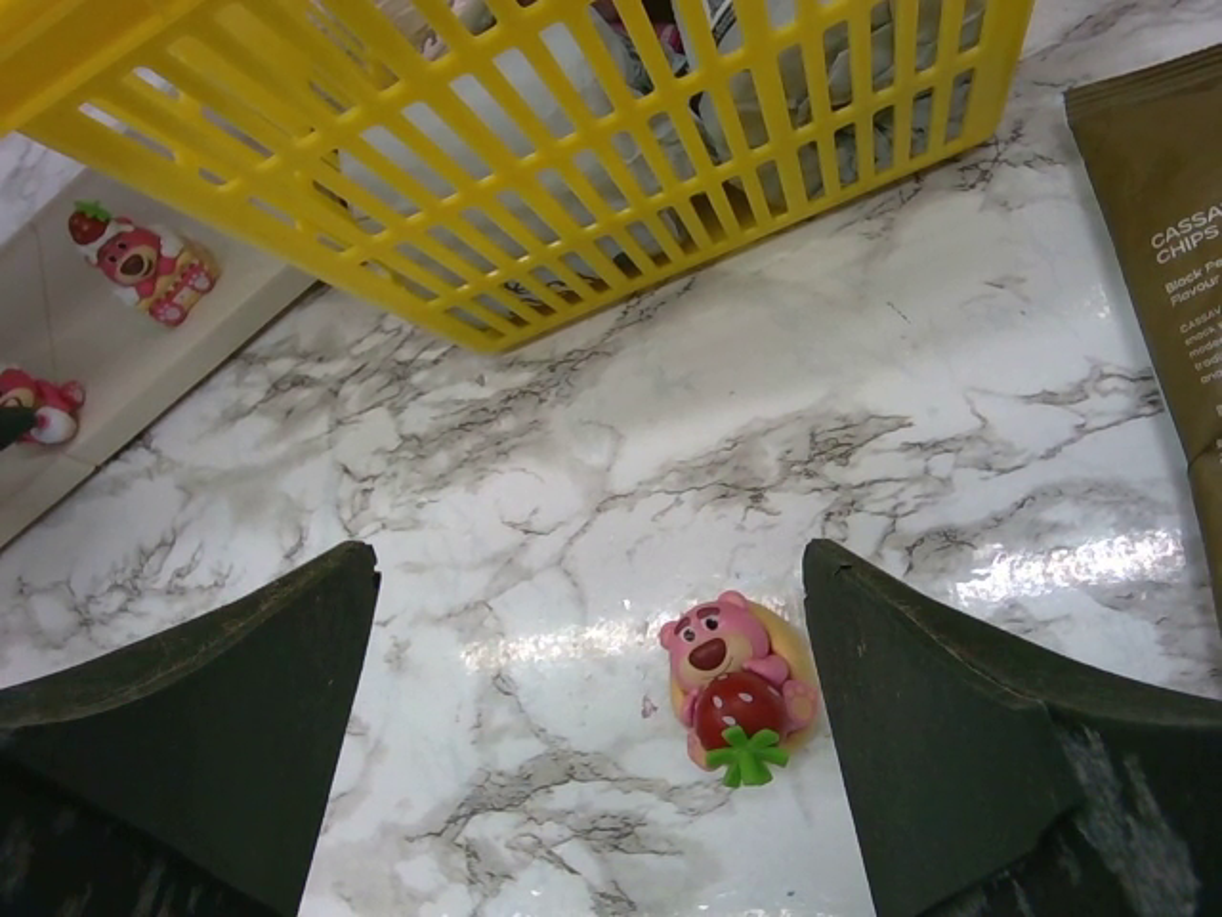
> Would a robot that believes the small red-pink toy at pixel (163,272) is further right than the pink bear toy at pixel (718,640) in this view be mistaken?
yes
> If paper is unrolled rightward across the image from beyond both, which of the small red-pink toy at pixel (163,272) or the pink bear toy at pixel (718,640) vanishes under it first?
the small red-pink toy
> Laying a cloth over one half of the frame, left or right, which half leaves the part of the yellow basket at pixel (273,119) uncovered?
right
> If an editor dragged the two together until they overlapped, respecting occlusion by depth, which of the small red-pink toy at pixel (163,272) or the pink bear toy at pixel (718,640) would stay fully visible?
the pink bear toy
